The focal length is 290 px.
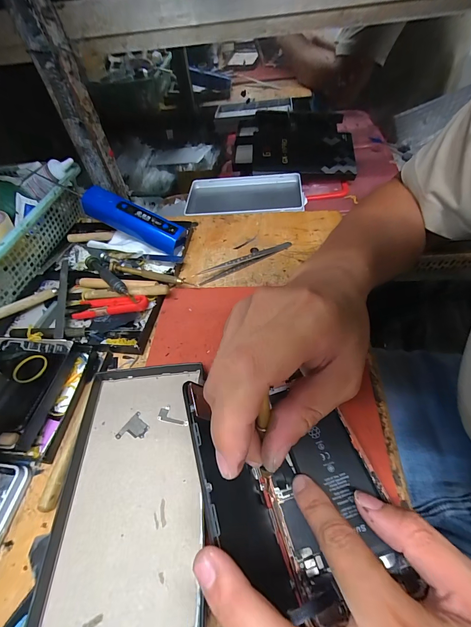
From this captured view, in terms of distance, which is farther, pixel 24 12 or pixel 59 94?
pixel 59 94

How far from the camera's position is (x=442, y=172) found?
0.887ft

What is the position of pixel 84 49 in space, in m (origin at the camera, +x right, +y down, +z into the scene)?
(-0.146, -0.255, 0.278)

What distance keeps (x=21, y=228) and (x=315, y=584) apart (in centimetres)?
40.2

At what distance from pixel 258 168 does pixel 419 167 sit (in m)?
0.244

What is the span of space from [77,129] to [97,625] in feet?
1.349

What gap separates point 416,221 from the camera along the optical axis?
0.297 meters

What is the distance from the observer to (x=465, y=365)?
316 mm

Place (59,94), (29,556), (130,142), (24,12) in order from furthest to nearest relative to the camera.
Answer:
(130,142) > (59,94) > (24,12) > (29,556)

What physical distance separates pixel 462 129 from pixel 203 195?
345 mm

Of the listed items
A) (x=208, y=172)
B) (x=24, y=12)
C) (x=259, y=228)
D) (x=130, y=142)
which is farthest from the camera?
(x=130, y=142)

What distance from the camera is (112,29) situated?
0.266 metres

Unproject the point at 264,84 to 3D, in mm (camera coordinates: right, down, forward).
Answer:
(72, -577, 729)

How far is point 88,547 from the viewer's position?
0.186 m

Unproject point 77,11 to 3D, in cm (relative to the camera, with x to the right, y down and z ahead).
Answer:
(-14.1, -27.1, 25.7)

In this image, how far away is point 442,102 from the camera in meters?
0.520

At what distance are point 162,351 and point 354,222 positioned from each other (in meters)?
0.222

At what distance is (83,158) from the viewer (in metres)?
0.339

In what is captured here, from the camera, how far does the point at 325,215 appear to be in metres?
0.400

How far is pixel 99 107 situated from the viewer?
0.649 meters

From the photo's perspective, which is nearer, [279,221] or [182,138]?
[279,221]

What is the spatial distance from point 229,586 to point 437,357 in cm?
43.5

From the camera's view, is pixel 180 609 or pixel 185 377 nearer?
pixel 180 609
